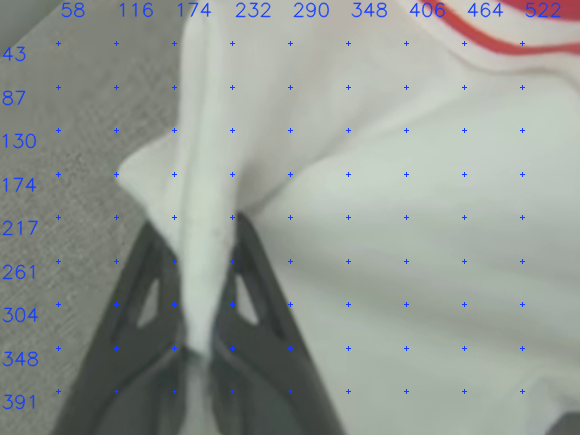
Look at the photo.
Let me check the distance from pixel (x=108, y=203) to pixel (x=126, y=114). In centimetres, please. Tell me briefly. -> The distance is about 3.4 cm.
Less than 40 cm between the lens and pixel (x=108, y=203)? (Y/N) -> Y.
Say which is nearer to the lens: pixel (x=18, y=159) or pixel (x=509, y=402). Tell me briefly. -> Pixel (x=509, y=402) is nearer.
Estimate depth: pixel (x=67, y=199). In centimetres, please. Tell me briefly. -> Close to 23.4 cm.
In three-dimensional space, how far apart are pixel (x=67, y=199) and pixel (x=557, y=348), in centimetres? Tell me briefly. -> 16.4 cm
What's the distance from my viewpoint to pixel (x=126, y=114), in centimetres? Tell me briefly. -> Depth: 24.0 cm.
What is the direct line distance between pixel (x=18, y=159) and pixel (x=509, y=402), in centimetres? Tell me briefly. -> Best guess: 19.0 cm.
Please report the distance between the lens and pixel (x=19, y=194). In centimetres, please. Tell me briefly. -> Looks like 24.2 cm.
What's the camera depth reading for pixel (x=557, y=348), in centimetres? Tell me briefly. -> The camera is 12.2 cm from pixel (x=557, y=348).
